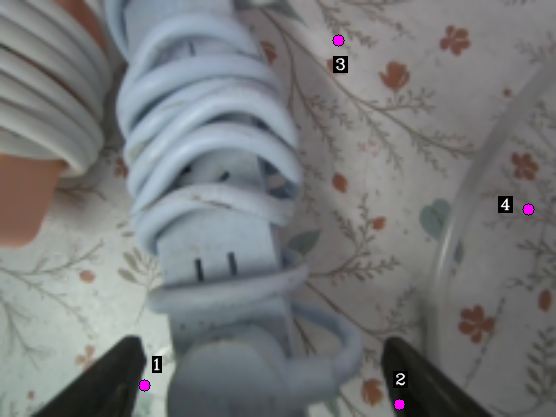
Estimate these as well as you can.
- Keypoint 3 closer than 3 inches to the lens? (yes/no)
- No.
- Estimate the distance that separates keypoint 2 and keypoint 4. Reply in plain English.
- ~4.8 inches
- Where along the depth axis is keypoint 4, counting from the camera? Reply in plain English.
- Roughly 5.5 inches.
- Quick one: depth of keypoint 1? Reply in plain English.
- Approximately 4.8 inches.
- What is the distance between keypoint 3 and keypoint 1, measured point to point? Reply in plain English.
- 7.9 inches or so.
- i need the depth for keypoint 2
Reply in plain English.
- 3.5 inches from the camera.
